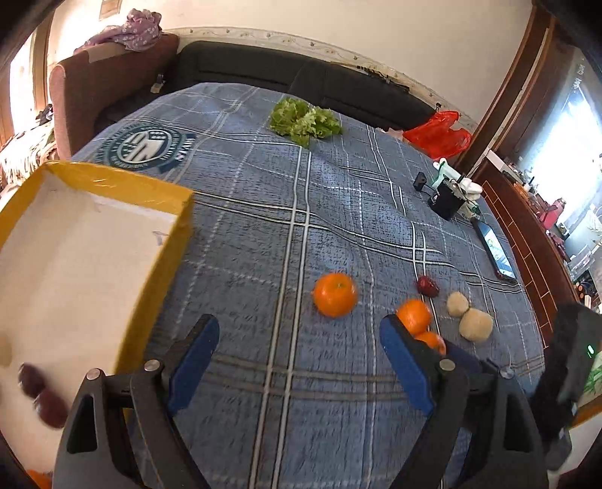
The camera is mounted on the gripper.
The physical width of the orange at column 335, row 294 comes out to 3.4 cm.
Straight-line distance, the phone at column 488, row 235 to the orange at column 335, row 294: 41.8 cm.
Measured from the camera, the closer of the phone and the red bag is the phone.
